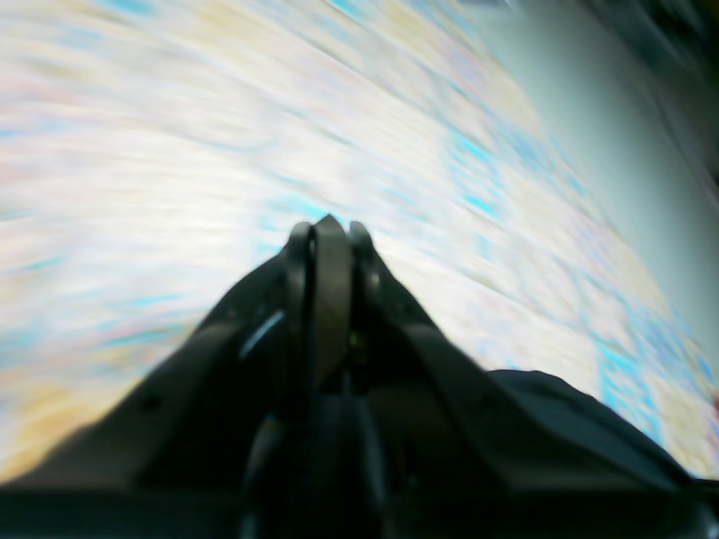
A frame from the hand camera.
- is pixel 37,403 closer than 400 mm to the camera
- Yes.
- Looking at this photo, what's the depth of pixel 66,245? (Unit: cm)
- 21.3 cm.
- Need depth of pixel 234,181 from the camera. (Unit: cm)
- 28.7 cm.
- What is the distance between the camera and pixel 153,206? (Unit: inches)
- 9.8 in.
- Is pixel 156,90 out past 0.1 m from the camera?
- Yes.
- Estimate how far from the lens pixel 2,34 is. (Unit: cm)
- 23.8 cm.
